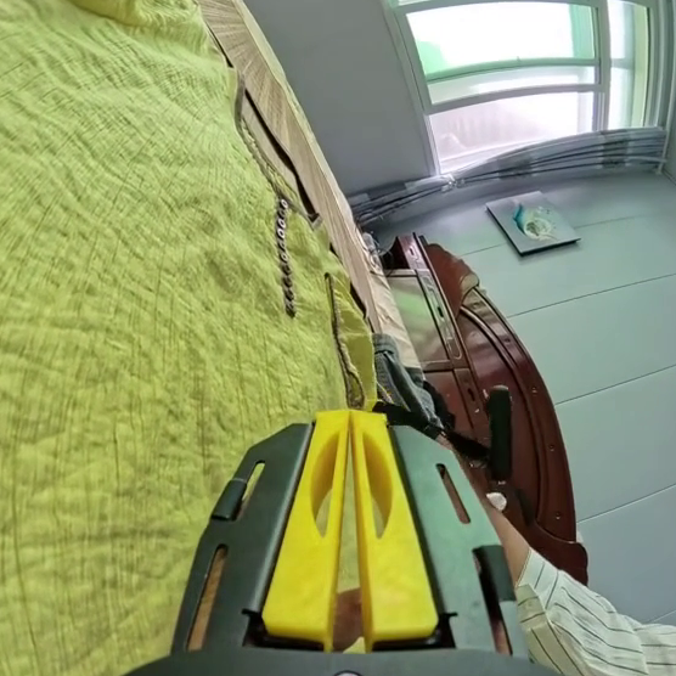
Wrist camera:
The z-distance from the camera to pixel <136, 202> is 0.158 m.
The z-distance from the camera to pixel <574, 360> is 1.684 m.
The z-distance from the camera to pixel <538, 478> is 1.344 m.
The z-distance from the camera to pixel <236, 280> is 0.245 m.
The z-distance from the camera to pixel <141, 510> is 0.097 m.
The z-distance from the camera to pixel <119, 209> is 0.143 m.
